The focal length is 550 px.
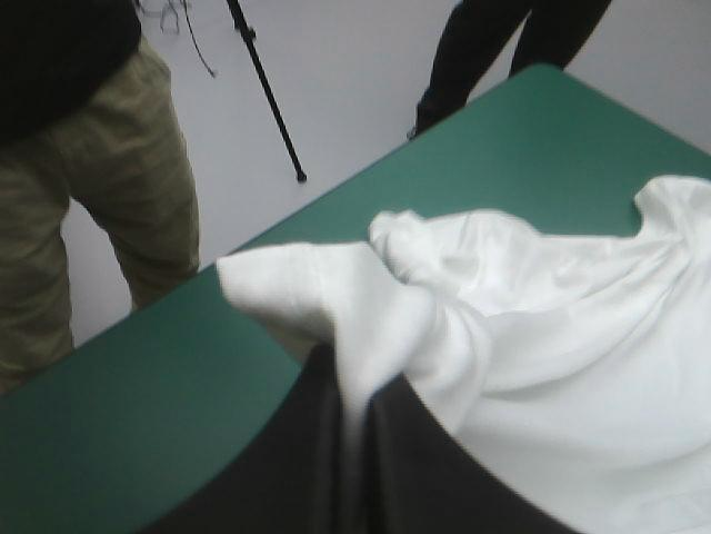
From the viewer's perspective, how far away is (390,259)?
587mm

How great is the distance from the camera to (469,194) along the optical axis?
66.4 cm

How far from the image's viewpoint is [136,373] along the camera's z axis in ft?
1.757

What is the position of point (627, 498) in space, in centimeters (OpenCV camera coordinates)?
(22.0, 20.7, 44.3)

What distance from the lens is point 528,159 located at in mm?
697

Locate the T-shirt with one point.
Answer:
(444, 333)

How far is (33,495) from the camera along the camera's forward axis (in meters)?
0.468

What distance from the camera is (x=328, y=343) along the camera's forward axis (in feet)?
0.380

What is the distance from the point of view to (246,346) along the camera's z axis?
549 millimetres

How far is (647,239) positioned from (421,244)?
0.240 metres

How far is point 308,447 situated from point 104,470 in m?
0.483

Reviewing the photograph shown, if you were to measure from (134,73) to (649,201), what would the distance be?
2.028ft

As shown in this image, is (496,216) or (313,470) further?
(496,216)

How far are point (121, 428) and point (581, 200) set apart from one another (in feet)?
1.797

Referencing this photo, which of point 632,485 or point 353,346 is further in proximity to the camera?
point 632,485

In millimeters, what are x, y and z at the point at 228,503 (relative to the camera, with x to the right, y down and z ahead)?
(-14, 30, 64)

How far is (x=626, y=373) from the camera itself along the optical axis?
0.493m

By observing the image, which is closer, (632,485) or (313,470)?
(313,470)
